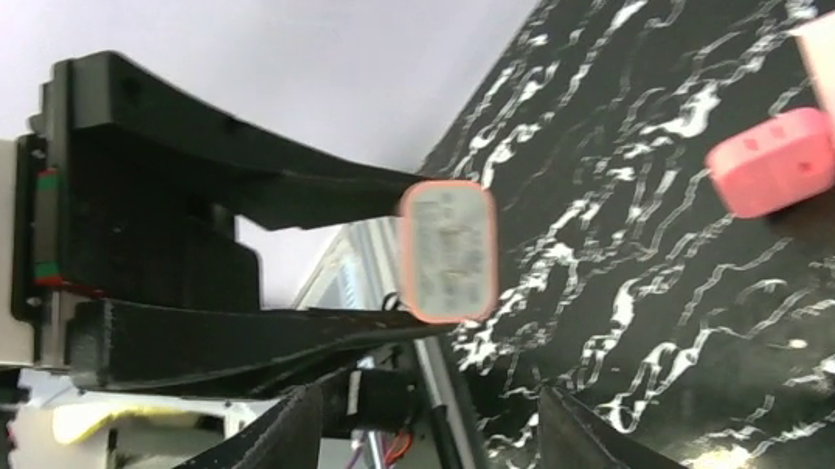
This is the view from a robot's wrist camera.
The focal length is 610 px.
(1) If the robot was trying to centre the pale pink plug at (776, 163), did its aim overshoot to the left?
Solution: Yes
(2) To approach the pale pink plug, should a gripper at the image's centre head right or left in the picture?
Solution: Right
